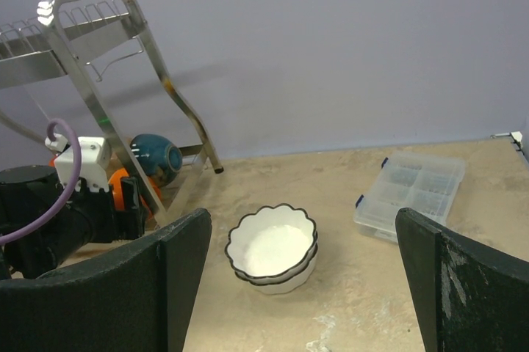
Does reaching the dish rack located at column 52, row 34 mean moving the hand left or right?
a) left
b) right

a

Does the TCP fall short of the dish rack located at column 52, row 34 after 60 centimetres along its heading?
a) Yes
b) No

b

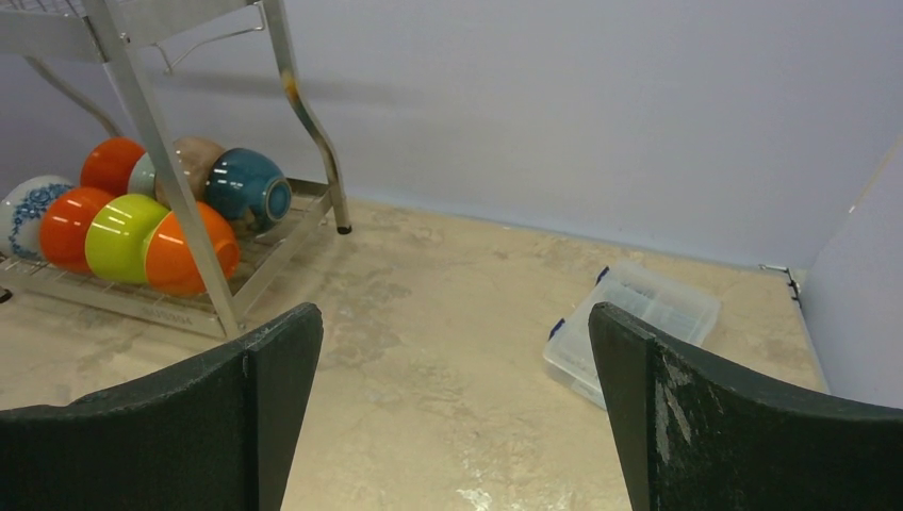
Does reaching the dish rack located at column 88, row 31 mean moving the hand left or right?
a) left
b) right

a

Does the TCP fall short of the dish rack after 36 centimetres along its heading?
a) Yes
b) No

b

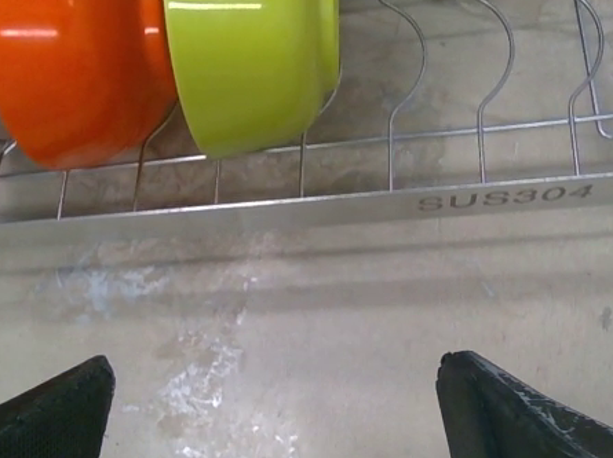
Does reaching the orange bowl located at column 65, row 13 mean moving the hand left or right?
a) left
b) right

a

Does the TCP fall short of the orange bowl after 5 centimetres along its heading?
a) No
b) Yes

b

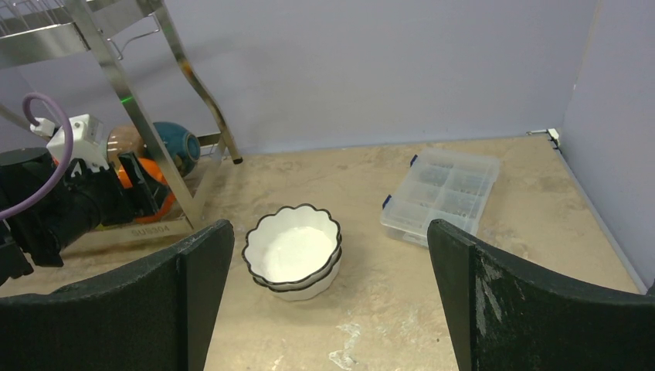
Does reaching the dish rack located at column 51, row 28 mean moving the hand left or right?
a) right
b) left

b

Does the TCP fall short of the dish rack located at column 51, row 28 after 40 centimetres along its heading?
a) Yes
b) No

b

